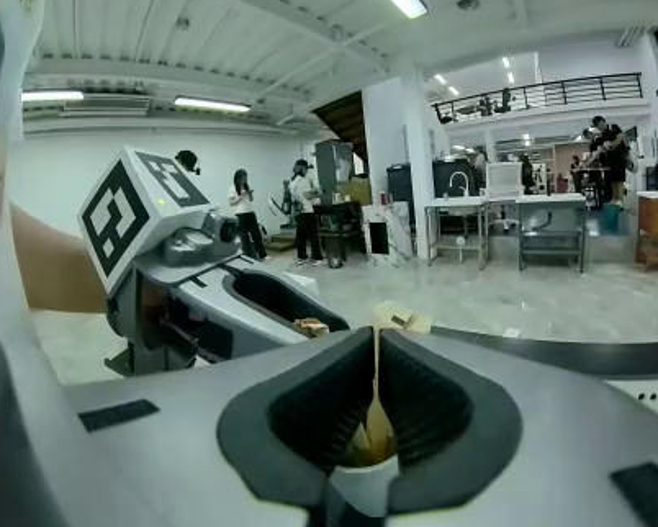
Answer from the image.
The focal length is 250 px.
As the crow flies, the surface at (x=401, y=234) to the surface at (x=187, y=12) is 364 cm.
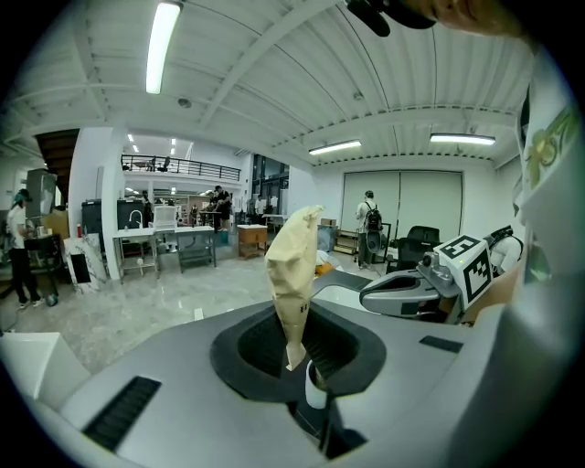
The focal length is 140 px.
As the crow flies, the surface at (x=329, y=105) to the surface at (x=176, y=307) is 372 cm.
